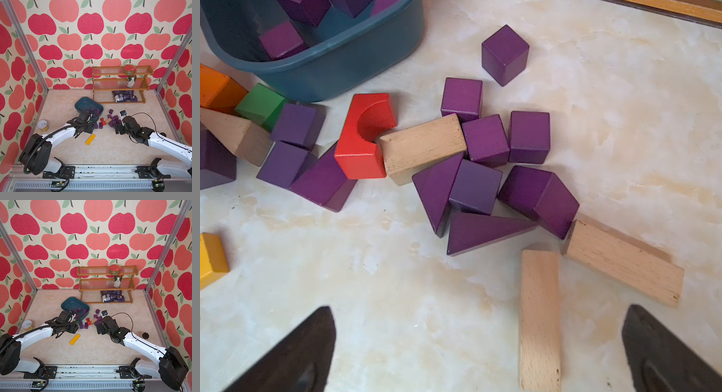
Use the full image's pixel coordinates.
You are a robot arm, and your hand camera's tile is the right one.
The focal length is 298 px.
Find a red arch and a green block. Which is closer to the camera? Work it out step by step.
Red arch: pixel (366, 155), depth ~ 20.1 cm
Green block: pixel (260, 104), depth ~ 24.6 cm
Depths: 20.1 < 24.6
Closer: red arch
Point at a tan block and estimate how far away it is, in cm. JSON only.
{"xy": [424, 146], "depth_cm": 21.7}
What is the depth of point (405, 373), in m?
0.192
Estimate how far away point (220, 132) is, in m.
0.222
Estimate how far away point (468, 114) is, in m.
0.226
